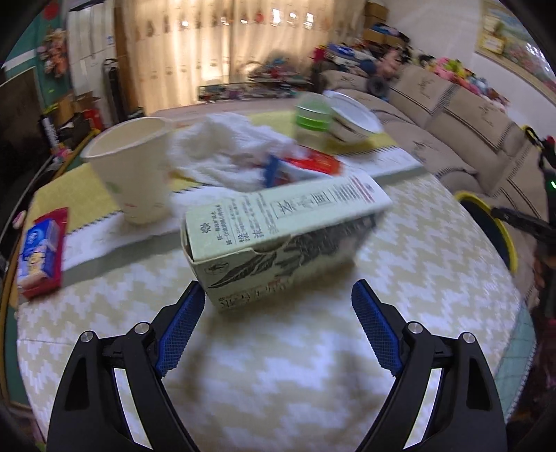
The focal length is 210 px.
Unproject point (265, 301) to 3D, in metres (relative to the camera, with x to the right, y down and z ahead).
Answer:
(-0.007, 0.050, 0.144)

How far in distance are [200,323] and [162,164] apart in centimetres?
12.6

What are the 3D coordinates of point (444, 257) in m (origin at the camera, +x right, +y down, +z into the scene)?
(0.184, 0.031, 0.178)

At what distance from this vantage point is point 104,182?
0.13 m

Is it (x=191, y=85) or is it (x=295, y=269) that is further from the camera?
(x=191, y=85)

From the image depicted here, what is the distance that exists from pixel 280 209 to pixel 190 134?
0.593 feet

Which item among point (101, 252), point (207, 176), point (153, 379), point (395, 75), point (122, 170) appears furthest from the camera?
point (395, 75)

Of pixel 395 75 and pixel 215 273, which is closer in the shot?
pixel 215 273

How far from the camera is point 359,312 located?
99 mm

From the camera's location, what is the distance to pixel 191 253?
0.09 metres

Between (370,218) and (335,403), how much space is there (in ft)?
0.39

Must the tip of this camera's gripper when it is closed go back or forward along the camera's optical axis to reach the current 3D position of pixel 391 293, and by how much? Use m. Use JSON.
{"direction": "forward", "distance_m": 0.022}

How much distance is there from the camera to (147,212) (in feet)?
0.54

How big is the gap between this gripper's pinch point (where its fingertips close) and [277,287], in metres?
0.01

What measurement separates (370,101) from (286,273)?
1.79 m

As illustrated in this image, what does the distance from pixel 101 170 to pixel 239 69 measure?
2.73 m

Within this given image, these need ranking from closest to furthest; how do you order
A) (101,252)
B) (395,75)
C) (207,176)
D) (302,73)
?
1. (101,252)
2. (207,176)
3. (395,75)
4. (302,73)

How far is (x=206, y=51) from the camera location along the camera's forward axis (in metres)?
1.73

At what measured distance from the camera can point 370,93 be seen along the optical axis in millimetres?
1609

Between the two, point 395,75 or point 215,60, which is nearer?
point 395,75

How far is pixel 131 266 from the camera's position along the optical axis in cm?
14.8

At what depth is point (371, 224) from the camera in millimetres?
123

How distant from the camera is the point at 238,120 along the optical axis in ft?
0.75

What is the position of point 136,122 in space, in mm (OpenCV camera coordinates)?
(-126, -96, 144)

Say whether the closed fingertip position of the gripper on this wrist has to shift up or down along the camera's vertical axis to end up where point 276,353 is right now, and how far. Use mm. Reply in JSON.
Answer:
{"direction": "down", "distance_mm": 45}

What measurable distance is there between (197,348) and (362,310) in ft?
0.34

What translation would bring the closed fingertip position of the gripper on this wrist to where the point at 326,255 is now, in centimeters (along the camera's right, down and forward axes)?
(3.2, -1.8, 0.1)
